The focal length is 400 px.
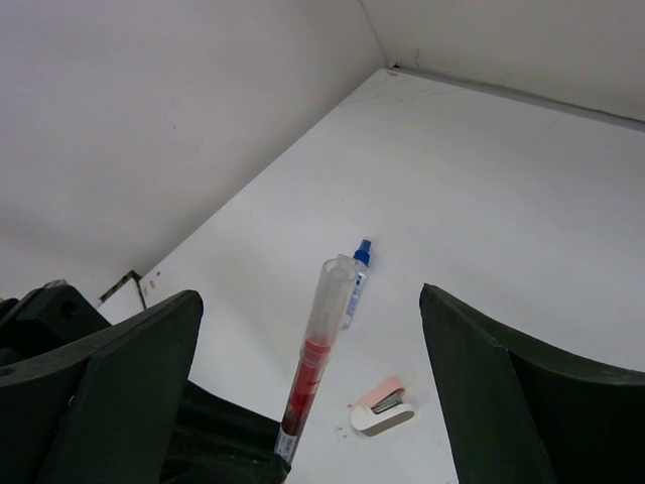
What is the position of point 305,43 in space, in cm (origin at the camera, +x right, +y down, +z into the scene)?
(-3.8, -40.7, 80.3)

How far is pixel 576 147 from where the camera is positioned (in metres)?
0.513

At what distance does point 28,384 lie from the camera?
6.5cm

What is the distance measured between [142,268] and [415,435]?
67.6 centimetres

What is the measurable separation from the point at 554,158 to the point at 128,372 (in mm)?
570

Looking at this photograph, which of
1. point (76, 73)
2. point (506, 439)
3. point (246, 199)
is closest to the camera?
point (506, 439)

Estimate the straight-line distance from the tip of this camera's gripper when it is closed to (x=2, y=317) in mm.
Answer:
123

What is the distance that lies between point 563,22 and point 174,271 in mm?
737

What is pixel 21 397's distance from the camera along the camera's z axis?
6.2 centimetres

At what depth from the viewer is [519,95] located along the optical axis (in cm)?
62.7

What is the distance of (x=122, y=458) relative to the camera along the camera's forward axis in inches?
3.60

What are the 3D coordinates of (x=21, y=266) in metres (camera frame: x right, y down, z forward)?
(-0.564, 0.041, 0.733)

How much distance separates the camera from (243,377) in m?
0.548

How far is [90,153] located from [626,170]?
31.97 inches

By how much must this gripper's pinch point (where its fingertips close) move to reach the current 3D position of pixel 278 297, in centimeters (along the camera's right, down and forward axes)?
(-6.4, 6.1, 45.6)

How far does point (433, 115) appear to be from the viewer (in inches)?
27.08

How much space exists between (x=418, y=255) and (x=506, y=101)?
0.307m

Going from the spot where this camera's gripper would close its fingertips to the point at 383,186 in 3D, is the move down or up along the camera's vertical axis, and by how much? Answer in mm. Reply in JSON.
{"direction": "up", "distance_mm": 114}

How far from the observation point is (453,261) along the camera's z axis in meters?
0.501

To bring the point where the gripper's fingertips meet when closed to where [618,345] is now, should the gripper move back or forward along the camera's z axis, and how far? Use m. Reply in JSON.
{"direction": "forward", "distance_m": 0.216}

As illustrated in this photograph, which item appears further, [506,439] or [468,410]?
[468,410]

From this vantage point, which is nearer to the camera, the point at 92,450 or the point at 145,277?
the point at 92,450

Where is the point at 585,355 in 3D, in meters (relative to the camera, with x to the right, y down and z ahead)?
(0.247, 0.105, 0.374)

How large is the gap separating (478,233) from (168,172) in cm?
59.1

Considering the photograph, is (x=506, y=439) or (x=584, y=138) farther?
(x=584, y=138)

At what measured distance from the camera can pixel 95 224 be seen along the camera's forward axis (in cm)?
76.2

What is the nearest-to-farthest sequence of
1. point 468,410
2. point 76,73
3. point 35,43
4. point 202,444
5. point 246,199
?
point 468,410 < point 202,444 < point 35,43 < point 76,73 < point 246,199
